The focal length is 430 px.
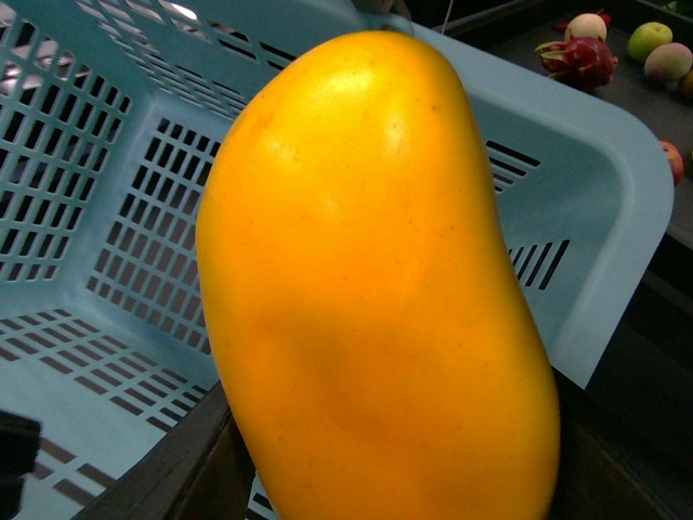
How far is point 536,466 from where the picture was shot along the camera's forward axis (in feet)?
0.215

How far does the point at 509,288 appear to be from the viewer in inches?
2.60

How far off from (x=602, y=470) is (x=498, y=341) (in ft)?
0.088

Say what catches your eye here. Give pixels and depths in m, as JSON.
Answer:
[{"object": "mango", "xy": [369, 293], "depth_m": 0.061}, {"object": "dragon fruit", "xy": [578, 61], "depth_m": 0.823}, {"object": "green fruit", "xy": [650, 38], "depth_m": 0.944}, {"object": "basket", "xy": [606, 217], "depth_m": 0.155}]

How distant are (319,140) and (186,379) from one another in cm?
34.2

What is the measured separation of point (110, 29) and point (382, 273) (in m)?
0.309

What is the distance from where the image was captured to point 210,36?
0.219 meters

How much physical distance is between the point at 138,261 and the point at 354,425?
1.202 feet

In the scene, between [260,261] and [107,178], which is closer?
[260,261]

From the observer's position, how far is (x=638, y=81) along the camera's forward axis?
928mm

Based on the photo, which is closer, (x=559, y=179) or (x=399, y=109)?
(x=399, y=109)

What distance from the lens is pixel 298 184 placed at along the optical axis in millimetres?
63

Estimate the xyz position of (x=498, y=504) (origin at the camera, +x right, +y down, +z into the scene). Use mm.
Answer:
(23, 36, 64)

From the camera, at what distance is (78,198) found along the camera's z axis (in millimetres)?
349

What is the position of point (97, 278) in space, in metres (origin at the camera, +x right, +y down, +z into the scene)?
(-0.221, 0.012, 0.379)

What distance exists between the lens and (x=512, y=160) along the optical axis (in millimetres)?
186

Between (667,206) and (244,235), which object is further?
(667,206)

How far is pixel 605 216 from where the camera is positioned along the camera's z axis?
156 mm
